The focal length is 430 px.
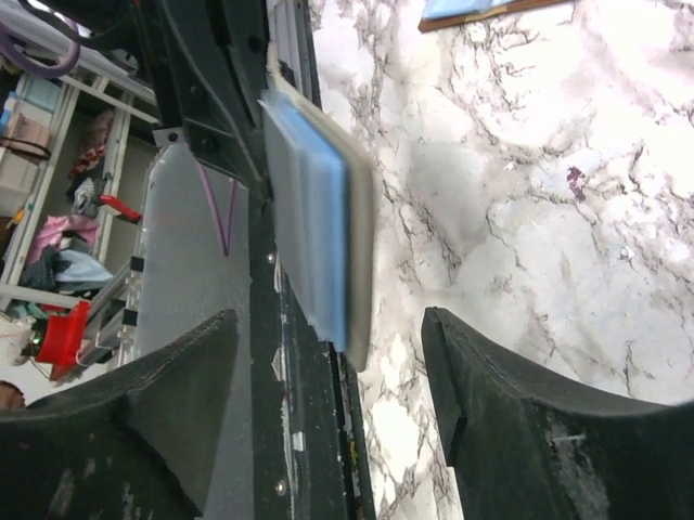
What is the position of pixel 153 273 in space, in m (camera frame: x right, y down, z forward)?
(-0.372, 0.020, 0.798)

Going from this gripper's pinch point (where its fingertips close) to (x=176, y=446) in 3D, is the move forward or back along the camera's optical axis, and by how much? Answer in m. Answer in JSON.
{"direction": "back", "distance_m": 0.051}

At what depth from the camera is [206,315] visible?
0.584 meters

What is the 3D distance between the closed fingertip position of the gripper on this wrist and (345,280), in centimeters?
1.7

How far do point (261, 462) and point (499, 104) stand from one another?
38.1 cm

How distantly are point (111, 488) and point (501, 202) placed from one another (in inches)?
11.07

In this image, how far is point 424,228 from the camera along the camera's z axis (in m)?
0.343

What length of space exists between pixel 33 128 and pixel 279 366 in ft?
7.741

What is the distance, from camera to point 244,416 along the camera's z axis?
0.452m

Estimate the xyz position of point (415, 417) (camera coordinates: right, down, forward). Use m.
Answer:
(0.046, 0.110, 0.302)

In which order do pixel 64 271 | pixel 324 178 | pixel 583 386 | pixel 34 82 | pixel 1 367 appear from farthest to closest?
pixel 34 82 > pixel 64 271 > pixel 1 367 > pixel 324 178 > pixel 583 386

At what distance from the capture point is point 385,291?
0.356 meters

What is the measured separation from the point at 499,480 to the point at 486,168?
26.6 centimetres

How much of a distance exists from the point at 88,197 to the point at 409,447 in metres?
2.447

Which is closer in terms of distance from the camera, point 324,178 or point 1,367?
point 324,178

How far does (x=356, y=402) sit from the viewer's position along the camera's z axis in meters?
0.347

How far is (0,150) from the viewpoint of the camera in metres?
1.924

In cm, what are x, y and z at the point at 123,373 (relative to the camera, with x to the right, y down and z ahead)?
(-5.0, 2.4, 9.2)

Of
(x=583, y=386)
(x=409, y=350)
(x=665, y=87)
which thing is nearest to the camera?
(x=583, y=386)

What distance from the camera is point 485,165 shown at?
316 millimetres

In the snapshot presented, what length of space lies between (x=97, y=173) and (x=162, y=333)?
2243 mm

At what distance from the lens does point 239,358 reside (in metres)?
0.492

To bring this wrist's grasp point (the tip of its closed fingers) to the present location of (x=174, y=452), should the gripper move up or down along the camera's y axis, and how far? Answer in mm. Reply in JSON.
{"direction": "down", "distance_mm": 24}

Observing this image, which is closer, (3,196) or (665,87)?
(665,87)

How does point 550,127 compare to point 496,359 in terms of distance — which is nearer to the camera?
point 496,359

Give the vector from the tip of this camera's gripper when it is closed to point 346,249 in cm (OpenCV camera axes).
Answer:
(0.4, -2.4, 0.1)

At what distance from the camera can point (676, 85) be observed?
0.235 metres
